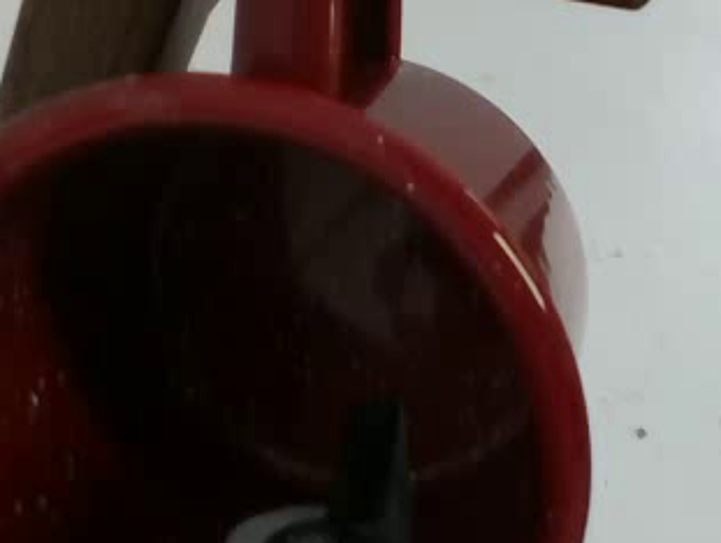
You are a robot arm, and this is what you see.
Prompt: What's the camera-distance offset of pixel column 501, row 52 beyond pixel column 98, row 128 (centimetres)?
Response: Something like 41.5 centimetres.

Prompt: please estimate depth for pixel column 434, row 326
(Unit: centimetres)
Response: The camera is 25.4 centimetres from pixel column 434, row 326.

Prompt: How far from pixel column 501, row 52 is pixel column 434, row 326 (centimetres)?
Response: approx 35.7 centimetres

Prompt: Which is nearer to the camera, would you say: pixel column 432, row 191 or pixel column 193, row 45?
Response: The closer one is pixel column 432, row 191.

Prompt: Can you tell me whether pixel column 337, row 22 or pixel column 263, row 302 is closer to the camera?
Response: Pixel column 337, row 22, I think.

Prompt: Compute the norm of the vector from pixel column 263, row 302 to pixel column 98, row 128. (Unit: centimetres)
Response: Approximately 9.0 centimetres.

